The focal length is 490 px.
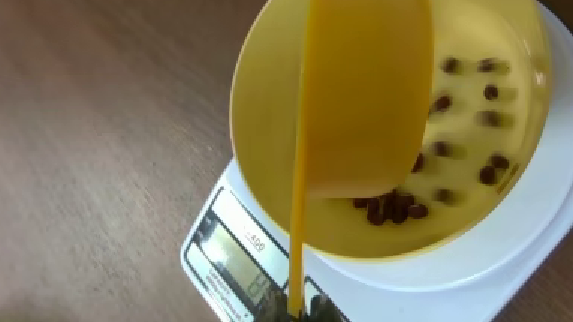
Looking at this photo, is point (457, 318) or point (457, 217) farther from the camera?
point (457, 318)

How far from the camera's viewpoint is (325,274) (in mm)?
236

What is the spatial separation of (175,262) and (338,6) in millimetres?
253

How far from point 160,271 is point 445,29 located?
238mm

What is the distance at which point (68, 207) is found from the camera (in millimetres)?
395

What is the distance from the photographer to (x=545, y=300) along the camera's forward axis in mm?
203

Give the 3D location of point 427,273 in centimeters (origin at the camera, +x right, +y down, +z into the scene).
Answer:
(5.8, 4.6, 19.8)

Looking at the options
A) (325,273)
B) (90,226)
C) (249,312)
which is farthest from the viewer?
(90,226)

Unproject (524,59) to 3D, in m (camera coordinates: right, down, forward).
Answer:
(0.078, -0.033, 0.154)

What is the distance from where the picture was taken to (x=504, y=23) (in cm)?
16.0

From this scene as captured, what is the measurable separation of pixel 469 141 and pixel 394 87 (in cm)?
9.1

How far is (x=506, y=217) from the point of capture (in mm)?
182

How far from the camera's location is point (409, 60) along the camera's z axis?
0.11 m

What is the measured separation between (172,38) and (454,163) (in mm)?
242

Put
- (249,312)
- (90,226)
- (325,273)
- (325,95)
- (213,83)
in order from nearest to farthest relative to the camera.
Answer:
(325,95) → (325,273) → (249,312) → (213,83) → (90,226)

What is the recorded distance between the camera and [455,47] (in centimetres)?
18.8

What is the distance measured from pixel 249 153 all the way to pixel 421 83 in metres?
0.10

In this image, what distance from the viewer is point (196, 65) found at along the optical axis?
1.108ft

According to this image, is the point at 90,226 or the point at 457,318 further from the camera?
the point at 90,226

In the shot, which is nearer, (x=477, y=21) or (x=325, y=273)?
(x=477, y=21)

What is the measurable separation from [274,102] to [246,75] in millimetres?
17

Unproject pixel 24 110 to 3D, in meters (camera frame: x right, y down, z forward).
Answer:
(-0.240, -0.047, 0.453)

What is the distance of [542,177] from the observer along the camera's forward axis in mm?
177
